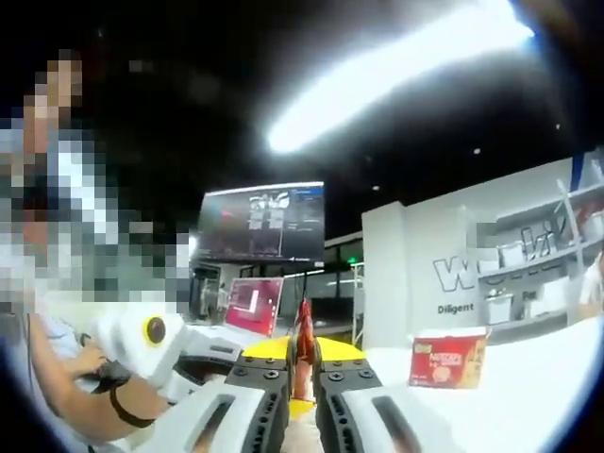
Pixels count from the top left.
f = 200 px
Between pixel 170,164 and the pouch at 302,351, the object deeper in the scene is pixel 170,164.
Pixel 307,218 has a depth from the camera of seventy-seven centimetres.
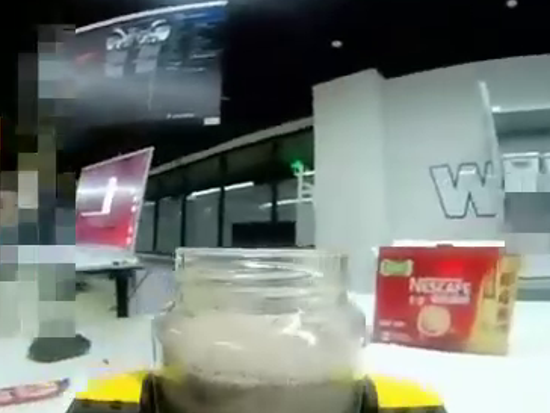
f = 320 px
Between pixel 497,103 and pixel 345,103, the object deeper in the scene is pixel 345,103.
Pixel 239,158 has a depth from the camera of four hundred fifty-one centimetres.
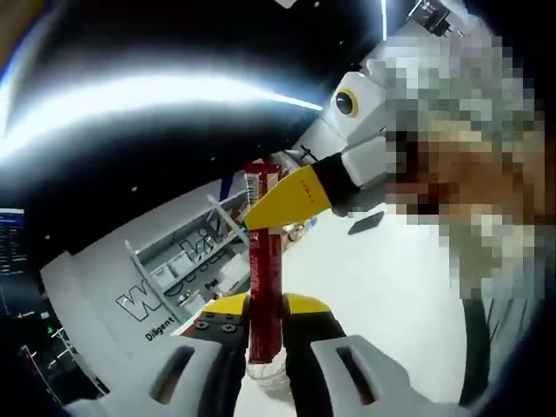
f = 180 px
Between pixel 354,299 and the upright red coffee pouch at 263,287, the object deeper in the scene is pixel 354,299.
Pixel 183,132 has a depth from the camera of two hundred eighteen centimetres.
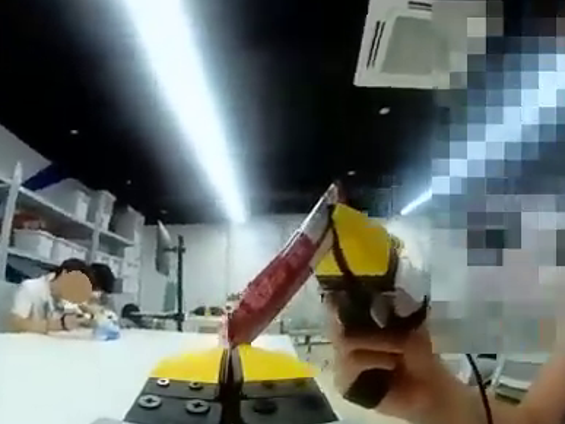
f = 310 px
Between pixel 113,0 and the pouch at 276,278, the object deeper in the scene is pixel 113,0.
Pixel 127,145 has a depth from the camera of three hundred thirteen centimetres.
